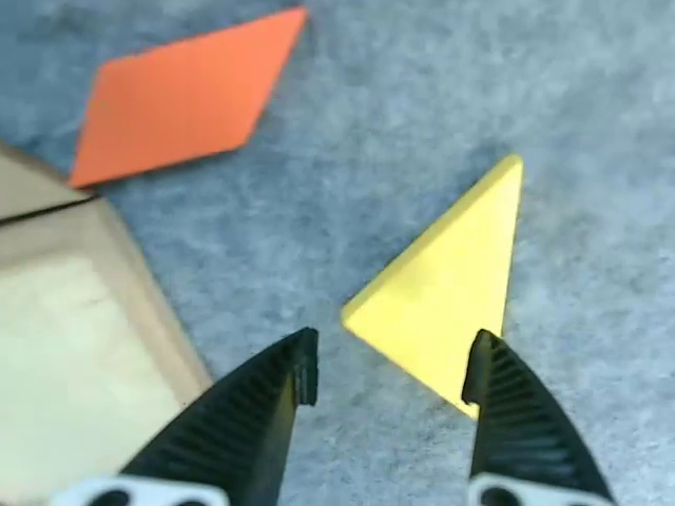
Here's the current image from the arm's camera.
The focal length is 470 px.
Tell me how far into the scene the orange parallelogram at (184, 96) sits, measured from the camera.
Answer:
Around 0.113m
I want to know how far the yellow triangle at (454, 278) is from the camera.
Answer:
Around 0.138m
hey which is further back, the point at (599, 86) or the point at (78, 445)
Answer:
The point at (78, 445)
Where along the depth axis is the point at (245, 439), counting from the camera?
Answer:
Around 0.086m
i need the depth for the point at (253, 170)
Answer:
Around 0.129m
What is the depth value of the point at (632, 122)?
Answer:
Around 0.123m
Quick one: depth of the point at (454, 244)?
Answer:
Around 0.132m
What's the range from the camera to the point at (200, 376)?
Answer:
Around 0.159m
